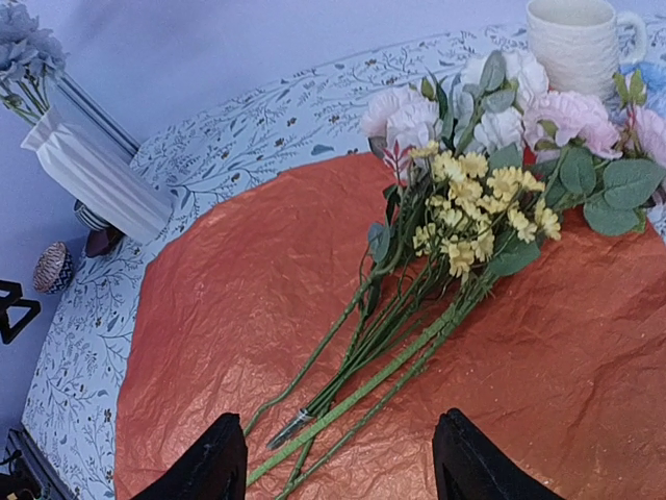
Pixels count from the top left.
If this photo were printed on clear film and viewed from the back, would the cream mug be on the left or right of the vase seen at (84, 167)? -> left
Suppose a calibration error shifted a marker from the cream mug to the vase. In which direction is the shift, right or left? -> left
Is it false that the vase is closer to the camera than the cream mug? -> yes
